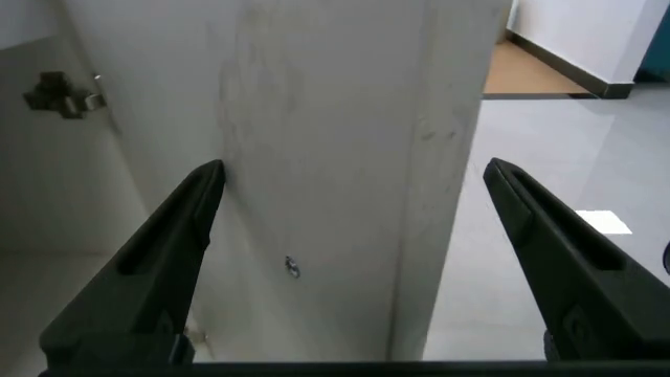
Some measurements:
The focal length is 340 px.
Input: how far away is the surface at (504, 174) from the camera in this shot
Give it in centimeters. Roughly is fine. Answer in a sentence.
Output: The surface at (504, 174) is at a depth of 11 cm.
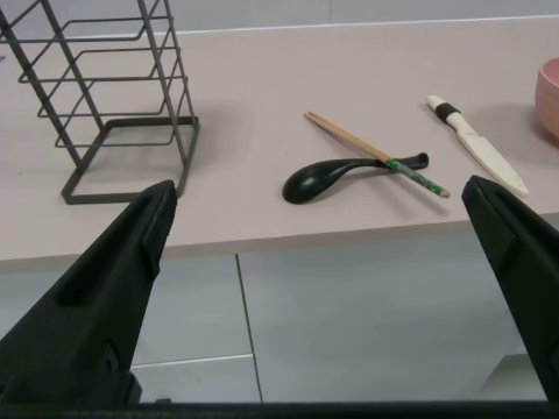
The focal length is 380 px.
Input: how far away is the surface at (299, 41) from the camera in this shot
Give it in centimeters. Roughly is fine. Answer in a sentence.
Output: The surface at (299, 41) is at a depth of 74 cm.
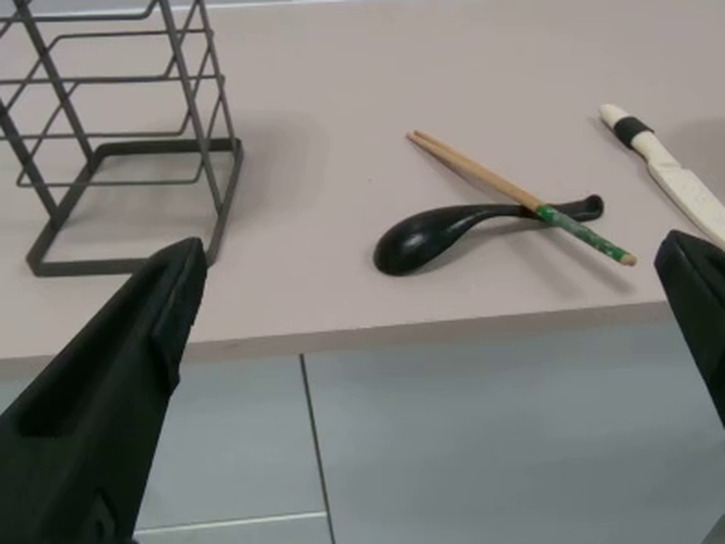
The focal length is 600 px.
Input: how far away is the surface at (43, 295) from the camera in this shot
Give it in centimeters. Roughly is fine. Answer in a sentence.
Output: The surface at (43, 295) is at a depth of 38 cm.
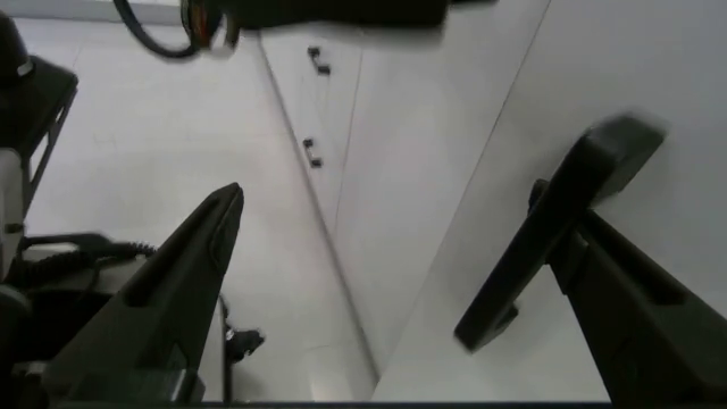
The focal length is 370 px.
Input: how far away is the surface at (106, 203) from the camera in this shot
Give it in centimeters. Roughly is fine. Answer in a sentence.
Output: The surface at (106, 203) is at a depth of 99 cm.
